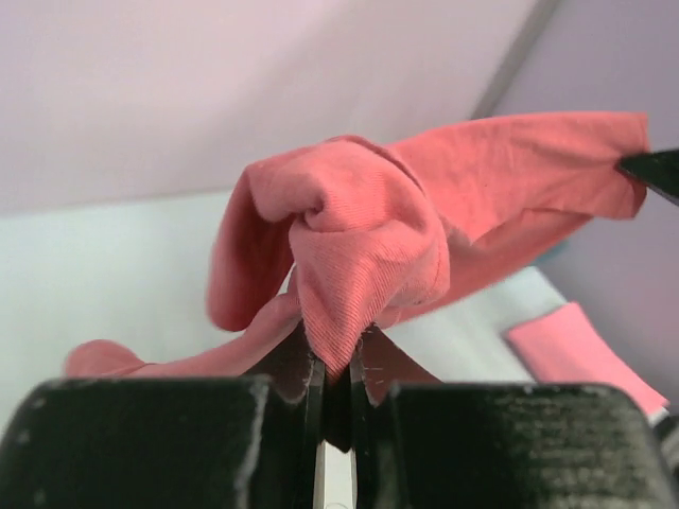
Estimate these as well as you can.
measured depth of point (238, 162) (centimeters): 79.6
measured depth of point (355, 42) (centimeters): 70.7
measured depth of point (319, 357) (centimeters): 9.2
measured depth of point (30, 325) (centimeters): 51.8
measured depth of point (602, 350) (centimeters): 77.3
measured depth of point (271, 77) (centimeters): 68.6
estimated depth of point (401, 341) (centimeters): 66.9
